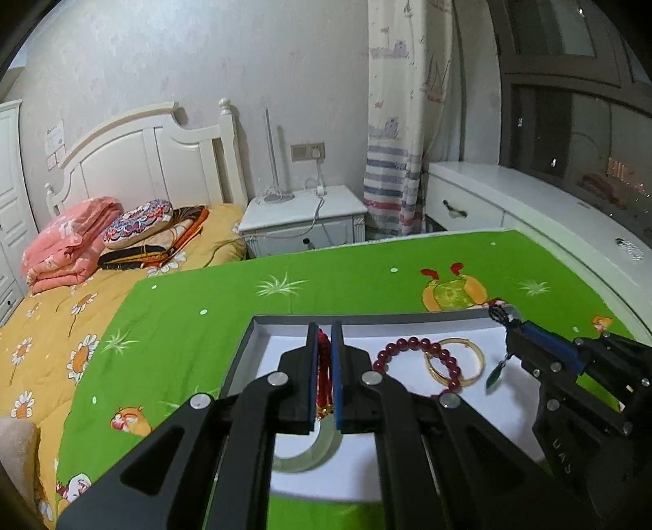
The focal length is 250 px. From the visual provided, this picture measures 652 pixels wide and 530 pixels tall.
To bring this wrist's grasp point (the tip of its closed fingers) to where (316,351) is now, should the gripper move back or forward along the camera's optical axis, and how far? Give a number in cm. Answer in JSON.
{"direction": "back", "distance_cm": 3.4}

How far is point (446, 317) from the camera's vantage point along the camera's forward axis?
23.7 cm

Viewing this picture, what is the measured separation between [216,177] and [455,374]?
131.9 cm

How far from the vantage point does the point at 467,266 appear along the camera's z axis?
13.65 inches

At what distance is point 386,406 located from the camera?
0.064 meters

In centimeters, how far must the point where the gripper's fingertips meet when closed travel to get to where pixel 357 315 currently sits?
12.1

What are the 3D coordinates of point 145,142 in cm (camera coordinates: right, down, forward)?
(-96.4, -67.4, 96.8)

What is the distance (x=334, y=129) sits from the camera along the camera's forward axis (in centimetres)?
116.5

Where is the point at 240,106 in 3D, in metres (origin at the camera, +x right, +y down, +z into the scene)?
(-0.425, -0.811, 1.021)

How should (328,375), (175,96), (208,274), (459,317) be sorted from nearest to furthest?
(328,375) < (459,317) < (208,274) < (175,96)

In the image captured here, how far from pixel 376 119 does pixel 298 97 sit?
43.5 cm

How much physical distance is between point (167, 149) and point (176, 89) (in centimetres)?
34.5

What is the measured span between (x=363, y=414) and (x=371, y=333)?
0.191m

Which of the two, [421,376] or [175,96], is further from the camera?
[175,96]

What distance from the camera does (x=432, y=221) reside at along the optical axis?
867 millimetres

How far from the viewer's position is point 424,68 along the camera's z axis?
564 mm

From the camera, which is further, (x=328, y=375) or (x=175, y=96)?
(x=175, y=96)

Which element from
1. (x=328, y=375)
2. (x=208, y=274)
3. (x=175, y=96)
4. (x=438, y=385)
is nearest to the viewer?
(x=328, y=375)

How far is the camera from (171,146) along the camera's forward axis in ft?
3.352

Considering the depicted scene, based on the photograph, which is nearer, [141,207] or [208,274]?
[208,274]

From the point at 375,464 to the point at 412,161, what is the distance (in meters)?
0.868

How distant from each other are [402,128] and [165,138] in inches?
45.69

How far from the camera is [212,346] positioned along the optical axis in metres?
0.262

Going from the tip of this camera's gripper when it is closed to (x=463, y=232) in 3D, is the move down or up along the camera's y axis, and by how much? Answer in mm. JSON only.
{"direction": "up", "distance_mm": 103}

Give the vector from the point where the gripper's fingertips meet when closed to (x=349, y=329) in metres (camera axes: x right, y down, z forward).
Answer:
(0.024, 0.028, 0.122)

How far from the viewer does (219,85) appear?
935 millimetres

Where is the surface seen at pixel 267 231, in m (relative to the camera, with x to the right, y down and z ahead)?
(-0.229, -0.147, 0.982)
